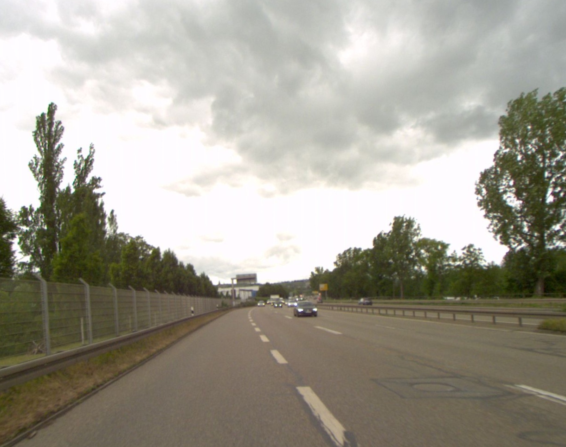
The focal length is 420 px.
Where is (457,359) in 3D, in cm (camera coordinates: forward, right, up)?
(1005, 403, -326)

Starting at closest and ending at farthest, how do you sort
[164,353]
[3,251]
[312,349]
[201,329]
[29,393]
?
[29,393], [3,251], [312,349], [164,353], [201,329]

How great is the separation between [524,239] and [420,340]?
4509 centimetres

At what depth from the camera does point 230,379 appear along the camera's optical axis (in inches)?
336

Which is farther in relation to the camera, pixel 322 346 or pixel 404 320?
pixel 404 320

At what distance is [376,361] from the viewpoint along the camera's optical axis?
9.83 metres

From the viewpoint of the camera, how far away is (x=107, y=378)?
827 centimetres

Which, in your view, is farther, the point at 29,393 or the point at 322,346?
the point at 322,346

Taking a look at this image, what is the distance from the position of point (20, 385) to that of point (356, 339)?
37.9ft

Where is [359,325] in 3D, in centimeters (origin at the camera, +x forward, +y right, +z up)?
(2189, 384, -539)

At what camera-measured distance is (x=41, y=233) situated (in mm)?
50643

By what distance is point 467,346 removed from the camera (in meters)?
12.6

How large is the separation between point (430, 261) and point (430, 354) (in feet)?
240

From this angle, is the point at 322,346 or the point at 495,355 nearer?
the point at 495,355

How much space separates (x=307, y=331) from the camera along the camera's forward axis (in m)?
18.8

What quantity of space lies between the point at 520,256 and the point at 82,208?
50085 millimetres

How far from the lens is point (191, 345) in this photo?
1583 centimetres

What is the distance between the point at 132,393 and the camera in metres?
7.38

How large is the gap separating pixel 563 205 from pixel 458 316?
1306 inches

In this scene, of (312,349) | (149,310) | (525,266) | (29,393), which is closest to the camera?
(29,393)

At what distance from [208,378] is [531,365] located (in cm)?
691

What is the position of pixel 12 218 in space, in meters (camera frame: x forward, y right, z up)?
(10.80, -7.32, 0.13)

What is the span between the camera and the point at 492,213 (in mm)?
55805
